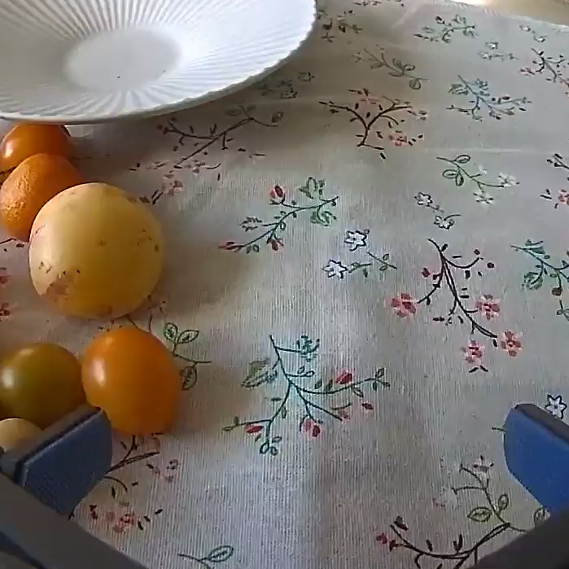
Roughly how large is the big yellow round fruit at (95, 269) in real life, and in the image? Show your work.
Physical span ~ 4.8 cm
Edge pixels: (95, 182), (95, 318)
Apparent span = 318 - 182 = 136 px
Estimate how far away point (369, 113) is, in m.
0.297
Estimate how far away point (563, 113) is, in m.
0.328
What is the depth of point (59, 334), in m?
0.210
